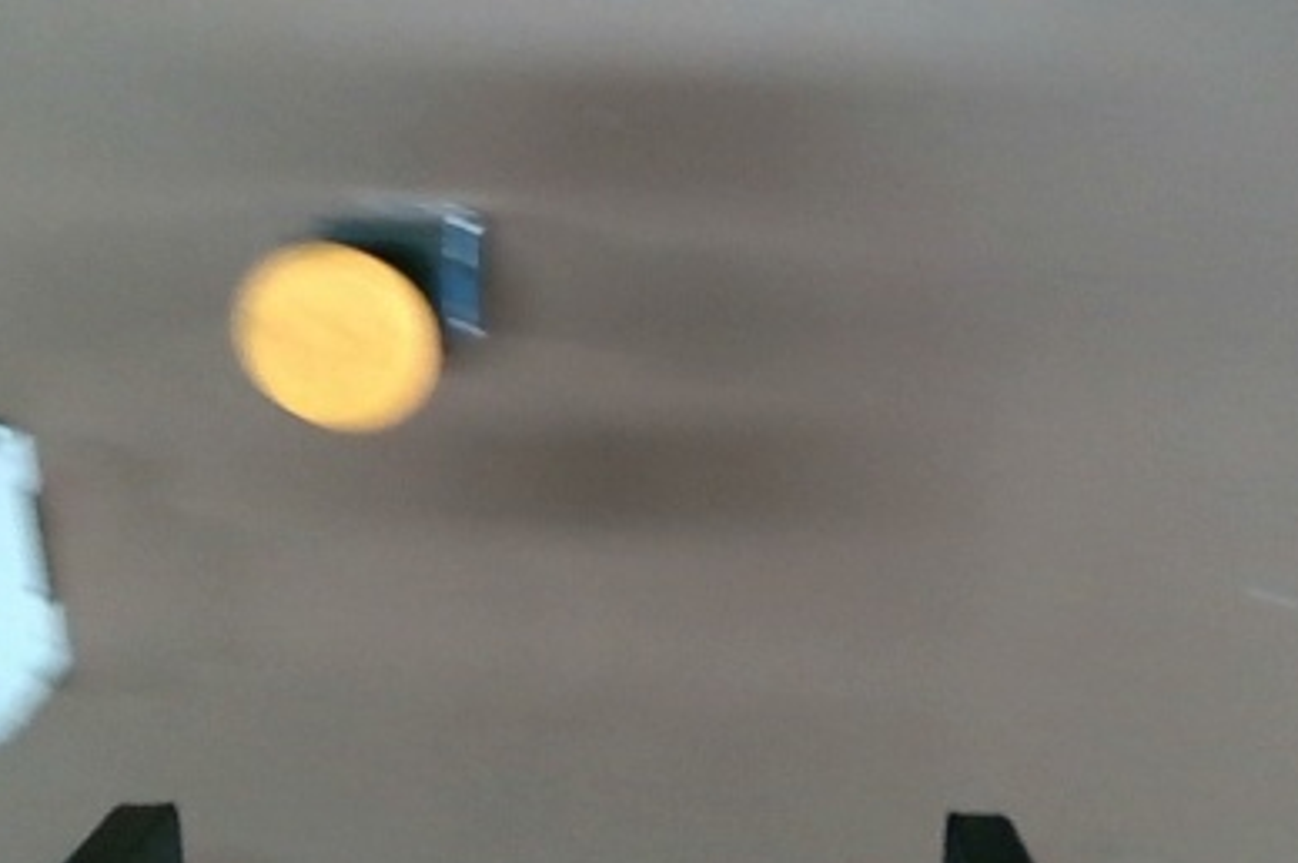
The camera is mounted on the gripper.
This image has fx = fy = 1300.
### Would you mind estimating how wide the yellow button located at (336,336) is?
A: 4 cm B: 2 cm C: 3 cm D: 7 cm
A

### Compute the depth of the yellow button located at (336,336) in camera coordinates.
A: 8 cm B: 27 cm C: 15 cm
B

